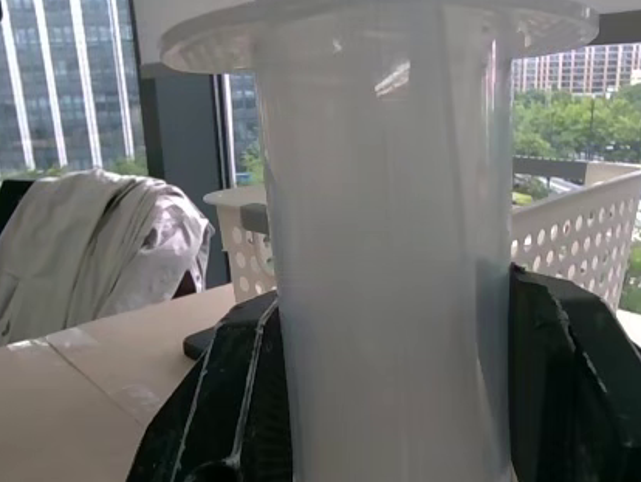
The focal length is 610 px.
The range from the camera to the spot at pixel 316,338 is 3.4 inches.
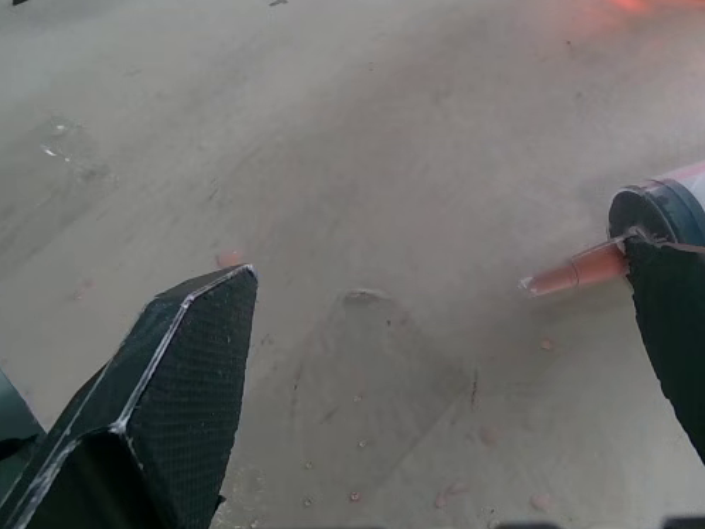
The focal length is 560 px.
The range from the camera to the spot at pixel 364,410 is 5.6 inches.
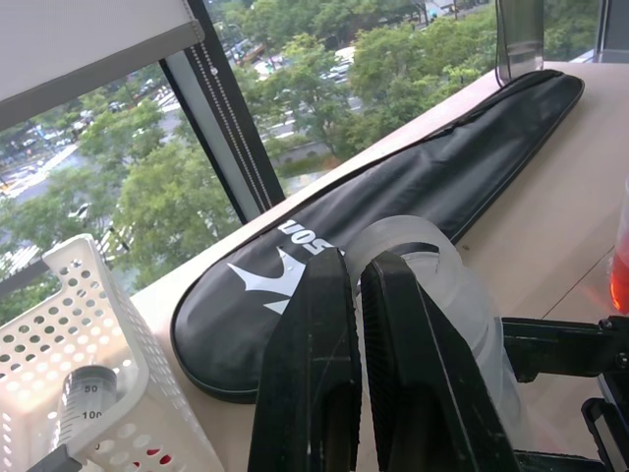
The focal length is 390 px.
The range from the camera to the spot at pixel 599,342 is 6.4 inches.
